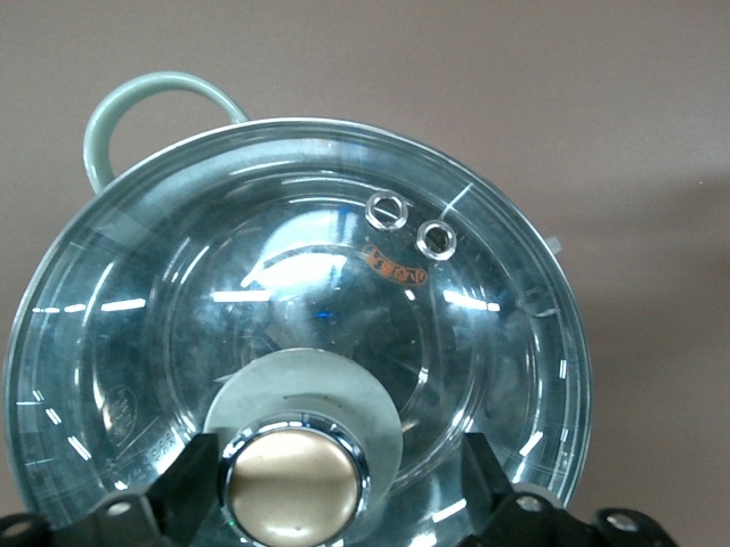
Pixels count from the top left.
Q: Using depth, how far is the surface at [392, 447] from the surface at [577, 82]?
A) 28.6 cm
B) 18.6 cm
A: A) 28.6 cm
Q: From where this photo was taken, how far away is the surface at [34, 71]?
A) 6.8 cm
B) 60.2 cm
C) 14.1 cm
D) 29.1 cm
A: D) 29.1 cm
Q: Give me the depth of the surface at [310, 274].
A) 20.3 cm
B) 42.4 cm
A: A) 20.3 cm
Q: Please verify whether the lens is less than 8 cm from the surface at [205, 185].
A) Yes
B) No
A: B) No
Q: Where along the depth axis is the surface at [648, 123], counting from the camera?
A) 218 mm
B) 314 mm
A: B) 314 mm
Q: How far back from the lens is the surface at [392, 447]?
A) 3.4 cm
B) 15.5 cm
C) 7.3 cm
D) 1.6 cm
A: B) 15.5 cm
